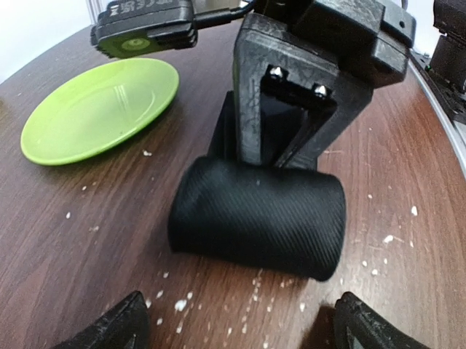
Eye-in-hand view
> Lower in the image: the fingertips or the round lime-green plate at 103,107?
The fingertips.
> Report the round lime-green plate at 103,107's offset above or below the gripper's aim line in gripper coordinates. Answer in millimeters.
Up: 69 mm.
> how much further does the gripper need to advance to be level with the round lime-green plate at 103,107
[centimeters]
About 13.9 cm.
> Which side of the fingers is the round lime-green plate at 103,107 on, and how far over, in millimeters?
Left: 126 mm.
